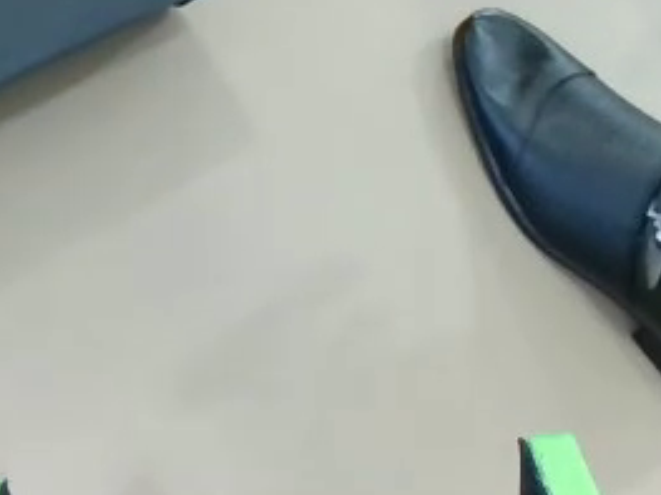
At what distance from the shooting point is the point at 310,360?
0.442 m

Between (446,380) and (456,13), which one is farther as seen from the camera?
(456,13)

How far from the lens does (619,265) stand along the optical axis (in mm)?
479

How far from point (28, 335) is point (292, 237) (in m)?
0.139

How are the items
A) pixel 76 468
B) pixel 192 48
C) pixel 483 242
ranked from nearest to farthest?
pixel 76 468 < pixel 192 48 < pixel 483 242

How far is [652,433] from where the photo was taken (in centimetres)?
51.1

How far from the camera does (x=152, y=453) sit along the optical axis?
0.401 m

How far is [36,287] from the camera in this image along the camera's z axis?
400 millimetres

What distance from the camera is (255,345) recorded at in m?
0.434

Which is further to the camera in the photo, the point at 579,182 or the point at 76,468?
the point at 579,182

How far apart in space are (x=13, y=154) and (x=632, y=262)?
0.322 metres

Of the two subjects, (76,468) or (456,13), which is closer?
(76,468)

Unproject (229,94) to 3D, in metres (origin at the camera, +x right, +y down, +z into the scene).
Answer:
(-0.051, -0.079, 0.463)

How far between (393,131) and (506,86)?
2.71 inches

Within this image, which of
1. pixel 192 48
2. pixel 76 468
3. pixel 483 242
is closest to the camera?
pixel 76 468

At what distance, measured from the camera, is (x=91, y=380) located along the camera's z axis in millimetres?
399

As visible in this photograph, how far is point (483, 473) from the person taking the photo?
1.515ft

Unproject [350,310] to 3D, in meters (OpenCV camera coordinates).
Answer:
(0.010, 0.032, 0.457)

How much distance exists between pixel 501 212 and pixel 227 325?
6.85 inches

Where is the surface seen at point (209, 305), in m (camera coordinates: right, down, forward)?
(-0.057, 0.028, 0.430)

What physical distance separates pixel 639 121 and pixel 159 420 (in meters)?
0.301

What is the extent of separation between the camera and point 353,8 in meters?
0.507
